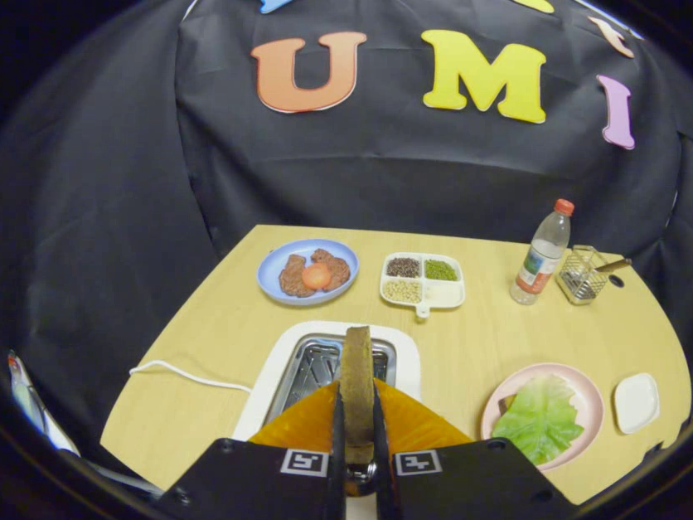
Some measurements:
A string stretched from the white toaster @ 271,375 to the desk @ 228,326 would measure 28.9 cm.
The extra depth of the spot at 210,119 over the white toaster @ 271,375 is 43.2 cm.
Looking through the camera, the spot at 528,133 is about 54.6 cm away.
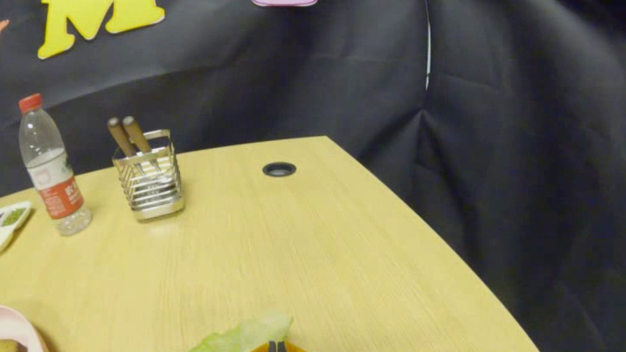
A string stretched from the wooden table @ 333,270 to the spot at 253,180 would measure 23.6 cm.
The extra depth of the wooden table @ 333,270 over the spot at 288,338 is 7.8 cm.
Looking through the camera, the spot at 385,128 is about 82.3 cm away.
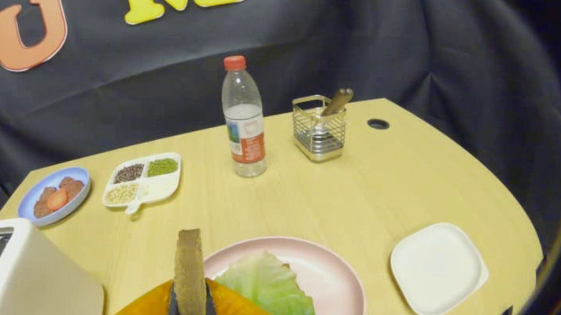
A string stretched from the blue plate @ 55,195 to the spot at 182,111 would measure 46.8 cm.
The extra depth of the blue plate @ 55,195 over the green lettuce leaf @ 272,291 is 14.1 cm.
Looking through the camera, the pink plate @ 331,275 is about 25.4 cm away.
